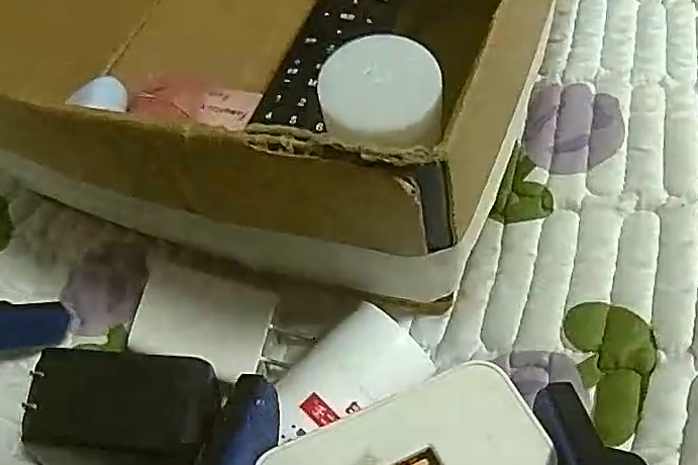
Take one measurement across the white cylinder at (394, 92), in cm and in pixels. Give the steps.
Real span ~ 3.3 cm
Opposite edges: (317, 92), (441, 92)
Span in pixels = 441 - 317 = 124 px
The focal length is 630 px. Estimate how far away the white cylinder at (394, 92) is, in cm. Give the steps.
Distance = focal length * real span / span in pixels = 630 * 3.3 / 124 = 16.8 cm
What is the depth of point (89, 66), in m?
0.287
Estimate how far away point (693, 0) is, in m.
0.279
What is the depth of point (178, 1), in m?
0.320
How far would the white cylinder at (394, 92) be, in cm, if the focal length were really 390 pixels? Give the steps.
Distance = focal length * real span / span in pixels = 390 * 3.3 / 124 = 10.4 cm
